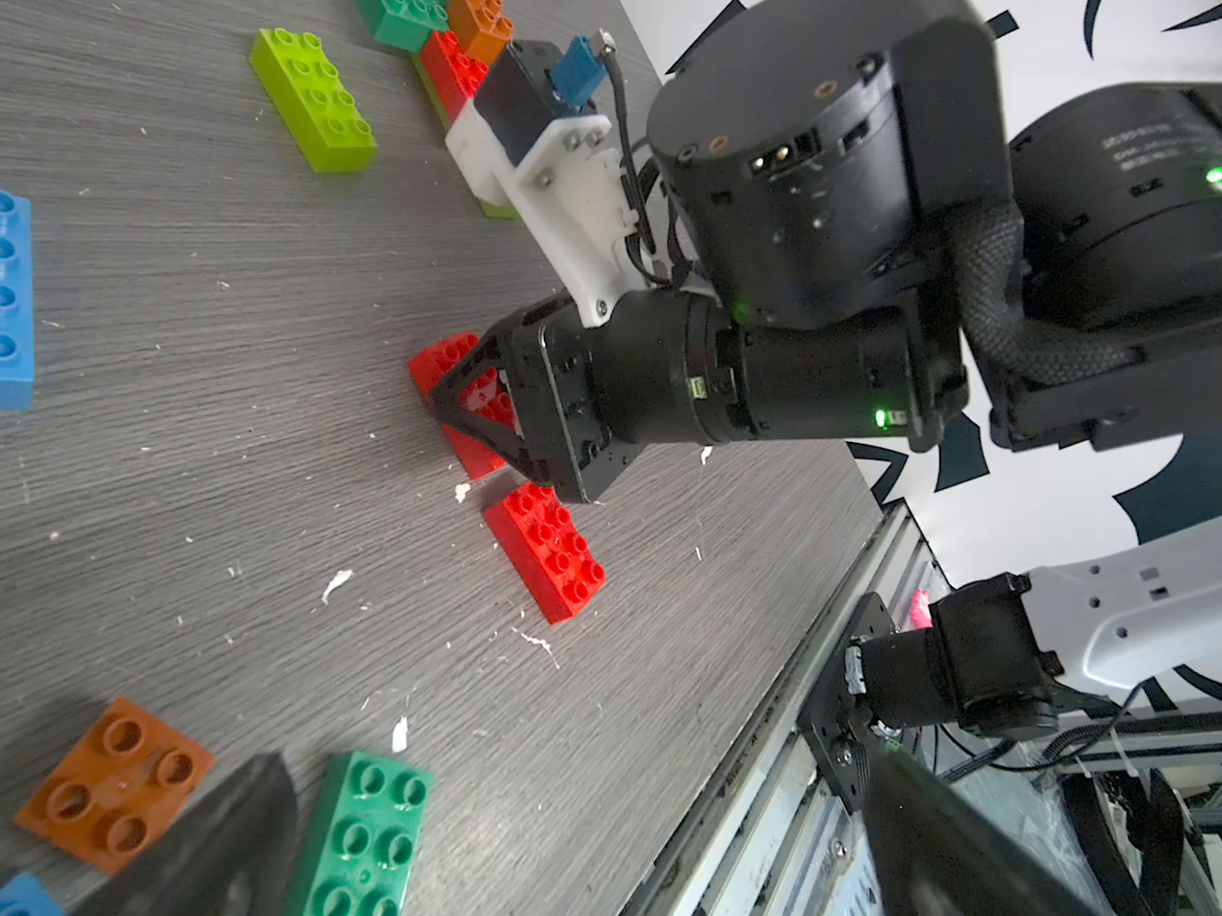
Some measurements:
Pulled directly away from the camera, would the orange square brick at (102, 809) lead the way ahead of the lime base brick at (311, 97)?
no
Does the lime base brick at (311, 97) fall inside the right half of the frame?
no
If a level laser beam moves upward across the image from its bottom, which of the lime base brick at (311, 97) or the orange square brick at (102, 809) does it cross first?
the orange square brick
